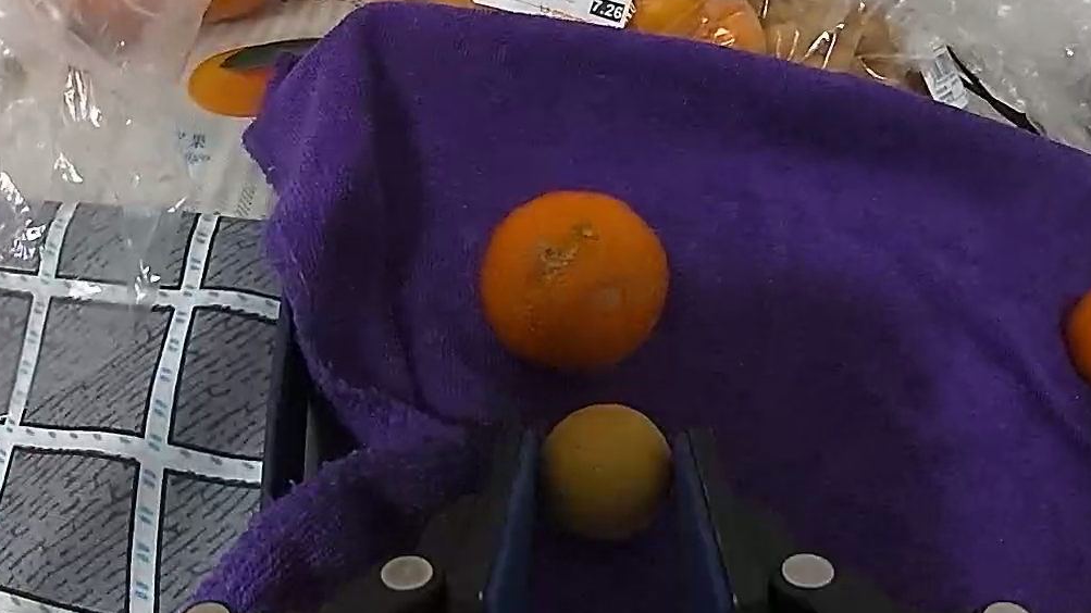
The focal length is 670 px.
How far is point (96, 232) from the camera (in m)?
0.136
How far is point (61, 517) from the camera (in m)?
0.097
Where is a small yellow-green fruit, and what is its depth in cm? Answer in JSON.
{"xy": [604, 455], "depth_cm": 11.9}
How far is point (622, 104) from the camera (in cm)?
19.5
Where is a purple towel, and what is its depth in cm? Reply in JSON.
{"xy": [882, 260], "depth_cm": 21.2}
